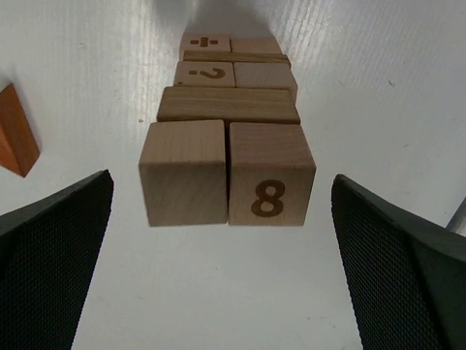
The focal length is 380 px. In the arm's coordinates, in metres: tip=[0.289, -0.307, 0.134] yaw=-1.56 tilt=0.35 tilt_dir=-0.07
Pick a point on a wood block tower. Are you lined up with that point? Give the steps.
Wood block tower: at (227, 155)
Spot straight below the gripper: (219, 178)
Error right in the image ≈ 0.003 m
Error up in the image ≈ 0.011 m
Image right, in the arm's axes = (cos(yaw), sin(yaw)) = (cos(-1.56), sin(-1.56)) = (0.011, -1.000)
Image up, in the arm's axes = (-sin(yaw), cos(yaw)) = (1.000, 0.011)
Move = error right × image right + error up × image up = 0.003 × (0.011, -1.000) + 0.011 × (1.000, 0.011) = (0.011, -0.003) m
New position = tip + move = (0.289, -0.307) + (0.011, -0.003) = (0.300, -0.310) m
Distance to move = √(0.011² + (-0.003)²) = 0.011 m
Lined up (within 0.02 m)? 0.011 < 0.02, so yes
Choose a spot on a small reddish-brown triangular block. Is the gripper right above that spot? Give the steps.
Small reddish-brown triangular block: at (2, 138)
Spot straight below the gripper: (219, 178)
Error right in the image ≈ -0.141 m
Error up in the image ≈ -0.034 m (as if seen from straight overhead; perspective puts the point's pixel above the landing spot)
Image right, in the arm's axes = (cos(yaw), sin(yaw)) = (cos(-1.56), sin(-1.56)) = (0.011, -1.000)
Image up, in the arm's axes = (-sin(yaw), cos(yaw)) = (1.000, 0.011)
Move = error right × image right + error up × image up = -0.141 × (0.011, -1.000) + (-0.034) × (1.000, 0.011) = (-0.036, 0.141) m
New position = tip + move = (0.289, -0.307) + (-0.036, 0.141) = (0.253, -0.166) m
Distance to move = √((-0.036)² + 0.141²) = 0.146 m
Lined up (within 0.02 m)? 0.146 ≥ 0.02, so no
